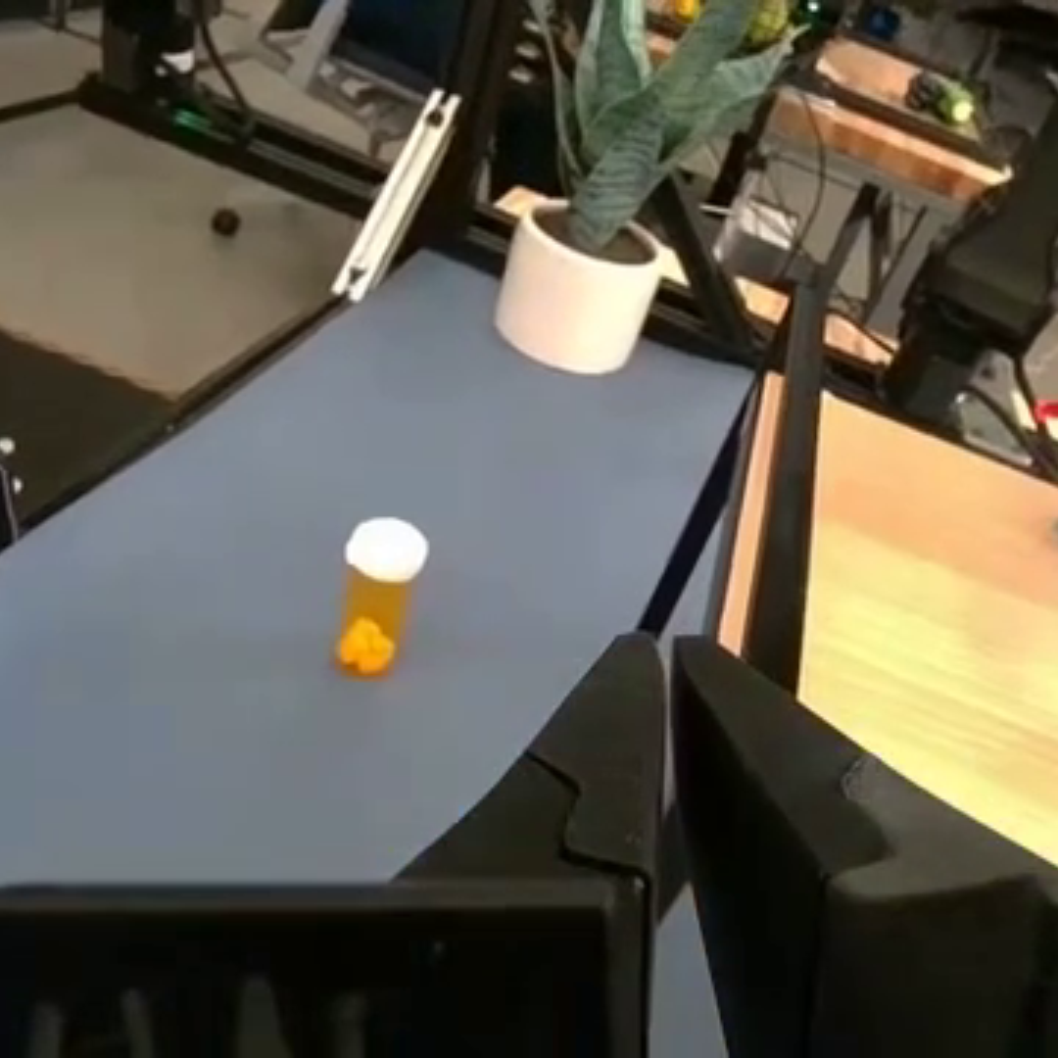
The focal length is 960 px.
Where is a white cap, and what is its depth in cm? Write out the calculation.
Location: (386, 548)
Edge pixels: (349, 537), (425, 562)
Apparent size = √((425 - 349)² + (562 - 537)²) = 80 px
Actual size ≈ 2.8 cm
Depth = focal length · actual size / apparent size = 960 · 2.8 / 80 = 33.6 cm
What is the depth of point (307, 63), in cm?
220.3
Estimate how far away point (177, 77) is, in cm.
67.3
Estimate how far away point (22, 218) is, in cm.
216.2
